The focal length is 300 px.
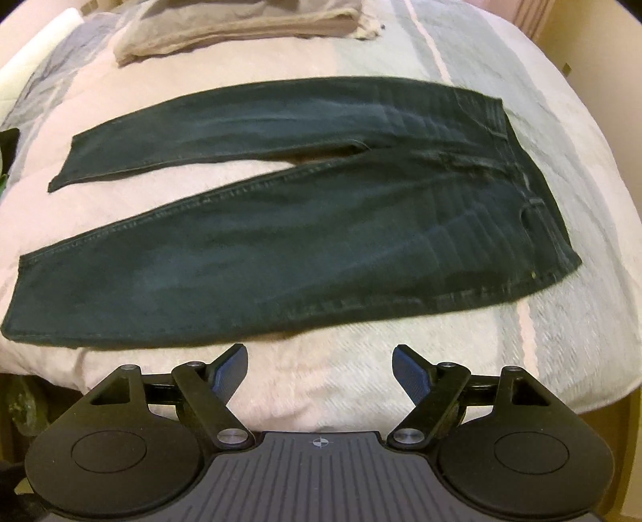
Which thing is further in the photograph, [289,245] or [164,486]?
[289,245]

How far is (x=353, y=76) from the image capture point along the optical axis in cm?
47.1

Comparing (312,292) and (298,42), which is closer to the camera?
(312,292)

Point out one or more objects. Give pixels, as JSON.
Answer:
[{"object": "folded beige cloth", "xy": [240, 28]}]

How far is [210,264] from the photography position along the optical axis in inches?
13.83

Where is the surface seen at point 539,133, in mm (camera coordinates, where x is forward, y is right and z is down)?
(447, 503, -323)

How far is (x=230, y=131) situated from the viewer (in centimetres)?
42.1

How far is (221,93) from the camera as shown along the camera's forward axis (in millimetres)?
437

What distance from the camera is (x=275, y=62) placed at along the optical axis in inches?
19.35

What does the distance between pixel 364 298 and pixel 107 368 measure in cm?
34.9

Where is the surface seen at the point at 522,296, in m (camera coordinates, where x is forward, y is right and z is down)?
(0.337, 0.294, 0.025)

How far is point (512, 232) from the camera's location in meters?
0.37

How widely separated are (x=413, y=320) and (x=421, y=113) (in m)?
0.36

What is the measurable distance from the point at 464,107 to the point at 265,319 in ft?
1.75

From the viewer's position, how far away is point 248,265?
1.151ft

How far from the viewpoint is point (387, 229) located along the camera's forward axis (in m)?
0.37

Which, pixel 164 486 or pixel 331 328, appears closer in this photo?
pixel 164 486

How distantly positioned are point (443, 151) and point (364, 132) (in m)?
0.13
